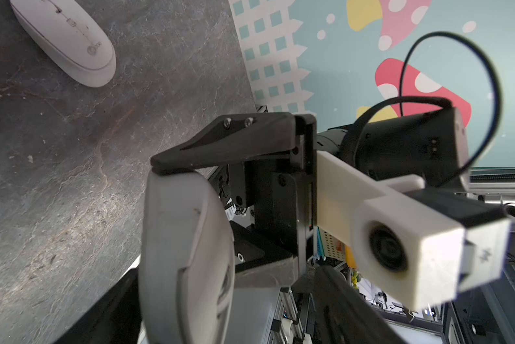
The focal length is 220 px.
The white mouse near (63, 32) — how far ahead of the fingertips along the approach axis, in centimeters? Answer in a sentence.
In the pointing direction, the distance still to close between the jaws and the white mouse near (63, 32) is 17.7 cm.
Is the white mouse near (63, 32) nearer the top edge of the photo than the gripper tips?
Yes.
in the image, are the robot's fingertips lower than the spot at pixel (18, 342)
No.
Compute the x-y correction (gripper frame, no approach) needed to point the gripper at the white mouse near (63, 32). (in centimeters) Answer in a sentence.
The alignment correction needed for the white mouse near (63, 32) in the gripper frame is 15.7 cm left and 9.4 cm up.
